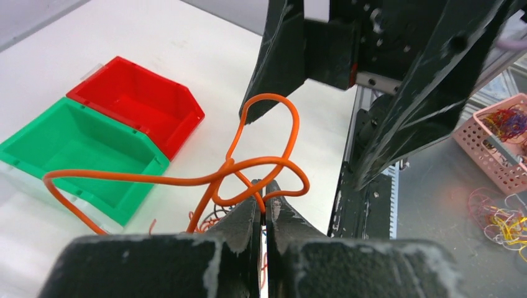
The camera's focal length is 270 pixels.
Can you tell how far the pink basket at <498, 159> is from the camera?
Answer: 63.2 centimeters
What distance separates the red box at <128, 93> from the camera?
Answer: 52.1 centimeters
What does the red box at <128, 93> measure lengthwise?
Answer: 18.2 centimeters
